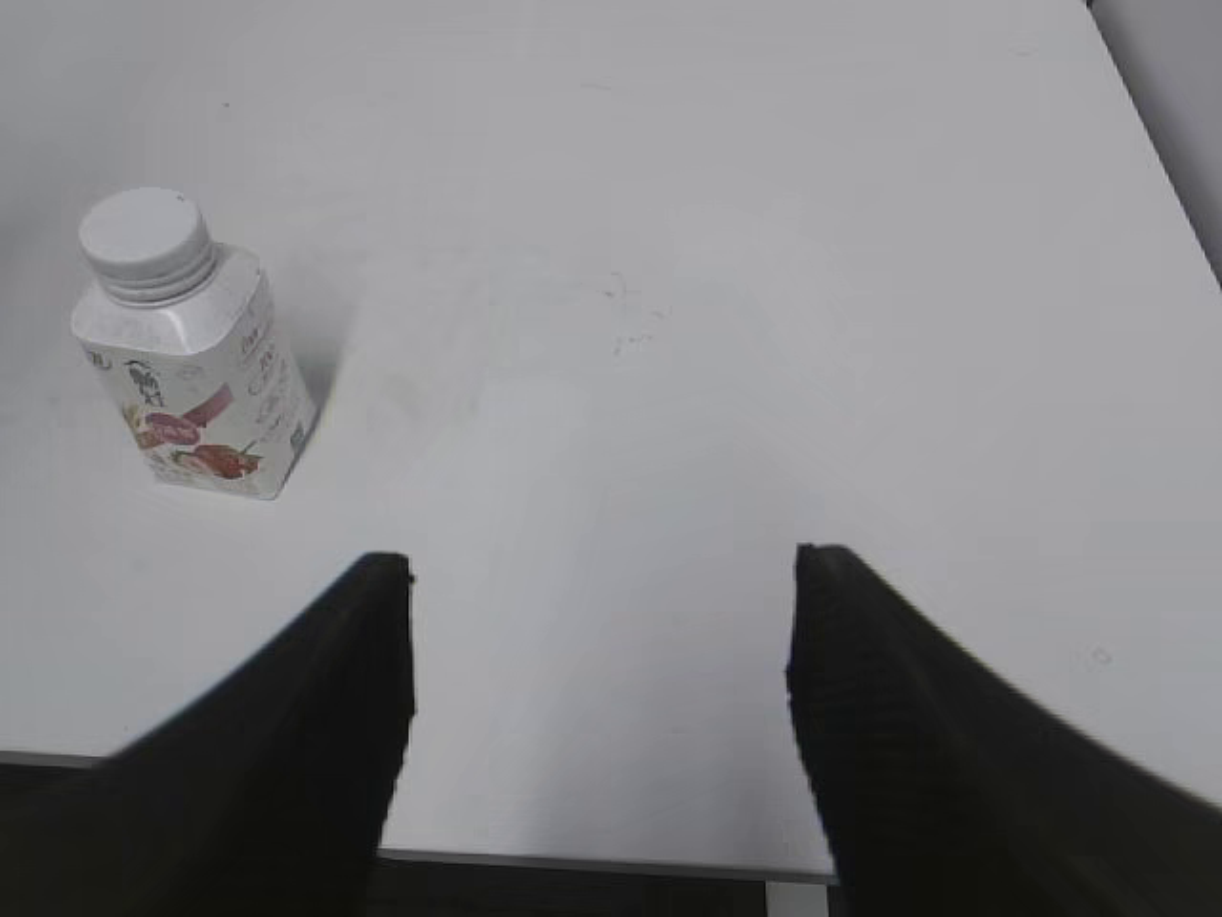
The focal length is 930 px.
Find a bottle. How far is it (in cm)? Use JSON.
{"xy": [172, 319], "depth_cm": 30.6}
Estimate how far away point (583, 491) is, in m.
0.40
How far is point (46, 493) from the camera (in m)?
0.38
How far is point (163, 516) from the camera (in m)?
0.38
